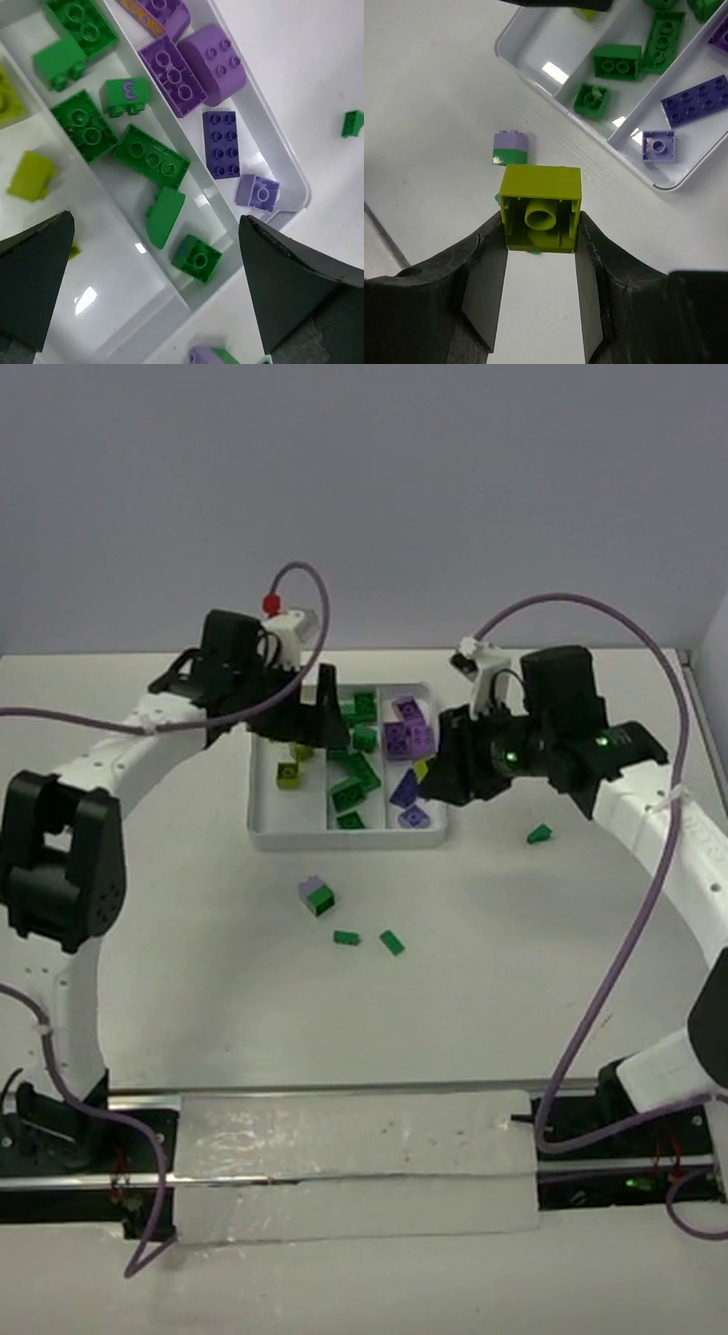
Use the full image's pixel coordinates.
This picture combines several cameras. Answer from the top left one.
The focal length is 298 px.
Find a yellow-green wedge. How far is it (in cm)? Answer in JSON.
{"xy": [30, 176], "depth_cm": 19.8}
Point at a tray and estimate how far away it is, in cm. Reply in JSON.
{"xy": [298, 193], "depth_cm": 29.5}
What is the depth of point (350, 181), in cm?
36.8
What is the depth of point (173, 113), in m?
0.237
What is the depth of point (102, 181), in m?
0.247
